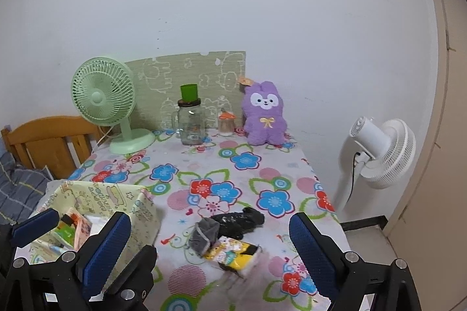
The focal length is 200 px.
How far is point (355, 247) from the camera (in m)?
0.936
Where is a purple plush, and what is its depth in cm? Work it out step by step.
Pixel: (264, 115)
Edge pixels: (242, 113), (283, 110)
Span in pixels = √((283 - 242)² + (113 - 110)²) = 41 px
Real span ≈ 13.4 cm
Distance = focal length × real span / span in pixels = 200 × 13.4 / 41 = 65.4 cm
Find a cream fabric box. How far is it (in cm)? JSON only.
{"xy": [141, 211], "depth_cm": 28.8}
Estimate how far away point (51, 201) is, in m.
0.288
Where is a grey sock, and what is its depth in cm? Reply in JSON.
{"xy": [203, 235], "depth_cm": 27.2}
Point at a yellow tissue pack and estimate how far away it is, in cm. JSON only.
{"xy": [232, 252], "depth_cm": 26.3}
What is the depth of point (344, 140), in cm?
74.1
